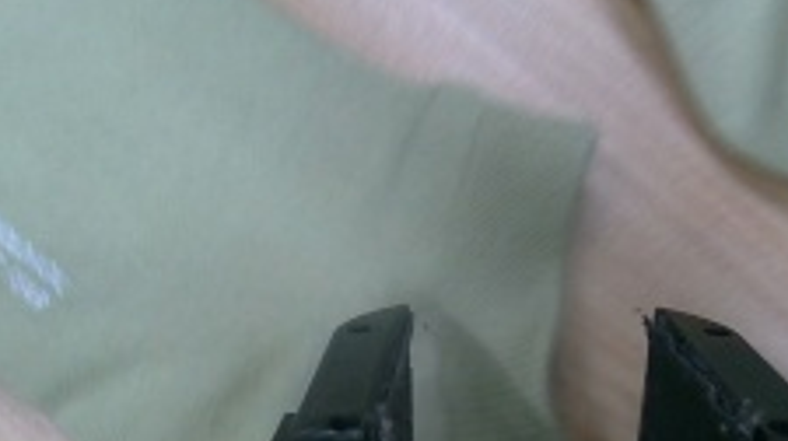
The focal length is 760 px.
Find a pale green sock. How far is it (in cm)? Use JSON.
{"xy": [124, 183], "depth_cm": 12.7}
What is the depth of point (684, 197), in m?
0.12
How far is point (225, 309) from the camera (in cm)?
12.3
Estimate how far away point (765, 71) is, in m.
0.13
